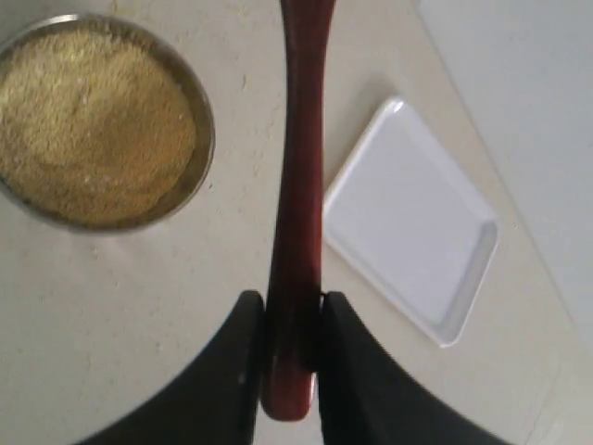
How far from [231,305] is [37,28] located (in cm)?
24.5

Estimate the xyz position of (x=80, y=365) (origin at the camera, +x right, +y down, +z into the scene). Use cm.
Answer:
(-15.0, 11.4, 32.4)

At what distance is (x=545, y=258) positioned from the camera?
68.5 centimetres

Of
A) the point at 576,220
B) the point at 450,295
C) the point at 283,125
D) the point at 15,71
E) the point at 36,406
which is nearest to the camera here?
the point at 15,71

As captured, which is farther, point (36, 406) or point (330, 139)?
point (330, 139)

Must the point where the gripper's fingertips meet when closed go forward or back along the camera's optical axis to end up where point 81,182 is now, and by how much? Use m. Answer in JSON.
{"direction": "forward", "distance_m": 0.169}

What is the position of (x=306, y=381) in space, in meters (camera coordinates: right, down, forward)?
(0.003, 0.042, 0.107)

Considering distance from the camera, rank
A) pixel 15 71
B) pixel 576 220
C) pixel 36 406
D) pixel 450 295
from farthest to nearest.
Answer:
pixel 576 220
pixel 450 295
pixel 36 406
pixel 15 71

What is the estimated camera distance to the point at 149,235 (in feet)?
1.161

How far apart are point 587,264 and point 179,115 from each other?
60.0cm

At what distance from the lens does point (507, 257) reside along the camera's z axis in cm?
63.6

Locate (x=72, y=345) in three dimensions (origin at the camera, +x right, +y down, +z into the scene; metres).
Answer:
(-0.154, 0.099, 0.321)

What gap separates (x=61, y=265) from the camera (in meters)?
0.319

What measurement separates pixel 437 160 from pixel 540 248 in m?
0.256

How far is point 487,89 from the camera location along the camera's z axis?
558 millimetres

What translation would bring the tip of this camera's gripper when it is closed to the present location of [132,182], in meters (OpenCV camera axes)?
(-0.109, -0.046, 0.192)

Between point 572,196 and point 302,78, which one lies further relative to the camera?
point 572,196

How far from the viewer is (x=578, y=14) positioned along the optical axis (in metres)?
0.439

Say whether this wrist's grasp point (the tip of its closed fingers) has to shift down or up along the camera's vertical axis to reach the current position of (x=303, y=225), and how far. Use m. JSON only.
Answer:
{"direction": "up", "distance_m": 0.027}

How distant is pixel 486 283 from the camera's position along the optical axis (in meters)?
0.606

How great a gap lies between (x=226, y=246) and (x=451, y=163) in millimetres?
314

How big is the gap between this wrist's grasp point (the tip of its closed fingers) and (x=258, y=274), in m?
0.292

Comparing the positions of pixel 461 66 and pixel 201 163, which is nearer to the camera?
pixel 201 163

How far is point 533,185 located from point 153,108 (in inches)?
20.05

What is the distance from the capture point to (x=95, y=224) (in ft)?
0.943

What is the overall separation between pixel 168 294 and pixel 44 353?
0.297 ft

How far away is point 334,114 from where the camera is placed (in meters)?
0.467
